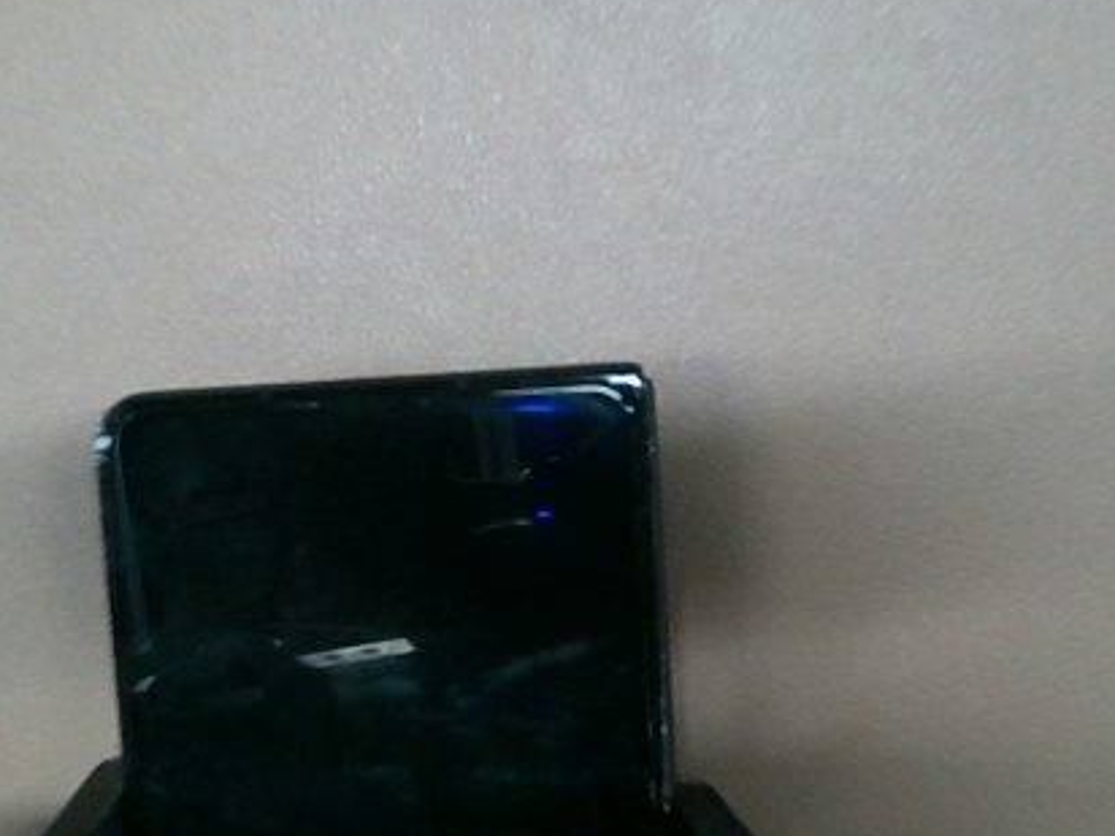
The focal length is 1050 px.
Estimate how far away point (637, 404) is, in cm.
12.3
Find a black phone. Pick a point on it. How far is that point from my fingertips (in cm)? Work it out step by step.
Where the fingertips would meet: pixel (410, 803), depth ≈ 16.4 cm
Black phone: pixel (388, 585), depth ≈ 12.6 cm
Ahead = object depth − fingertip depth = 12.6 − 16.4 = -3.8 cm
Right of the fingertips ≈ 0.0 cm
Down from the fingertips ≈ -4.1 cm
Straight-line distance = √(ahead² + right² + down²) = √((-3.8)² + 0.0² + (-4.1)²) = 5.6 cm
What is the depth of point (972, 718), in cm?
13.8
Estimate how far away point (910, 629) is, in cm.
13.7
